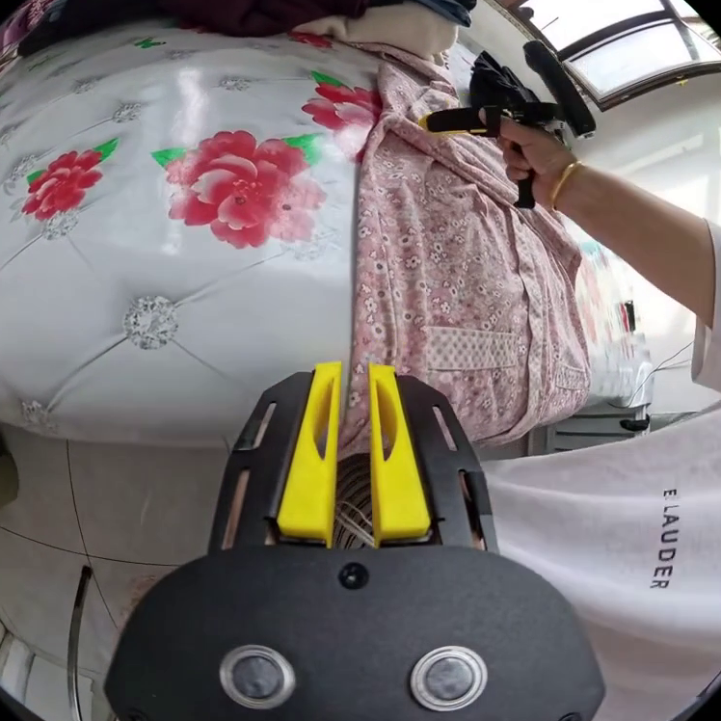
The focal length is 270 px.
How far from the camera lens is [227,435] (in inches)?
7.69

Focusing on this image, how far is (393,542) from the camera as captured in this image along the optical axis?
0.06 metres

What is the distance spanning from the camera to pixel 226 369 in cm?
18.3

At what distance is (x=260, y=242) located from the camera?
208 millimetres

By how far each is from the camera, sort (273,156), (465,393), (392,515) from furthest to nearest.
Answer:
(465,393) → (273,156) → (392,515)

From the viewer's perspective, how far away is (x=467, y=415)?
30.7cm

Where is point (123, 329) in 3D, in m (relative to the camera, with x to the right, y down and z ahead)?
(-0.168, -0.023, 0.148)

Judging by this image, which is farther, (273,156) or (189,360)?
(273,156)

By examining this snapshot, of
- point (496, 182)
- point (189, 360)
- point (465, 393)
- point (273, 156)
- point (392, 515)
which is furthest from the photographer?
point (496, 182)

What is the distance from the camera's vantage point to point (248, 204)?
208mm

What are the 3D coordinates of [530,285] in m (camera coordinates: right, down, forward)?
(0.277, -0.123, 0.381)

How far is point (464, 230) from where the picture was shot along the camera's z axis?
0.34 meters

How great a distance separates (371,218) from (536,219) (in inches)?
17.17

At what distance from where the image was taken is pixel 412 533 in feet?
0.20

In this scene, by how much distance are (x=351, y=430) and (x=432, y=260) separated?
21.3cm

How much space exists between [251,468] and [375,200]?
0.933ft

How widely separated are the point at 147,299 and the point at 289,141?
0.742ft

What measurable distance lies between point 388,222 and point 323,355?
0.558 feet

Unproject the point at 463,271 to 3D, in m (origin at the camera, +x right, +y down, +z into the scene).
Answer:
(0.131, -0.115, 0.322)

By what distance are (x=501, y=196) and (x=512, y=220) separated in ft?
0.15

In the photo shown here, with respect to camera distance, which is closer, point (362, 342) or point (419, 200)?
point (362, 342)

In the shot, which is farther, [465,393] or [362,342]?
[465,393]

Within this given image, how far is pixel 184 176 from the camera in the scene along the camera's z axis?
18.3 centimetres
